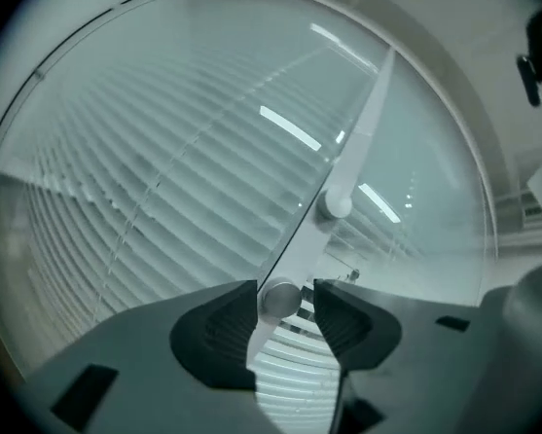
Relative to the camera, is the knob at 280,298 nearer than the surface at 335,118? Yep.
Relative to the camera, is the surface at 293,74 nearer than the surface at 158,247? Nope.
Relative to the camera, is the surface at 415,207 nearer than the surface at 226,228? Nope.
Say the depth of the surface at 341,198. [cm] Roughly 12.7 centimetres.
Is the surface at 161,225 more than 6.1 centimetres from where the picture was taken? Yep.
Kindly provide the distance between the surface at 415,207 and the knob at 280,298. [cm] Roughly 31.1 centimetres.
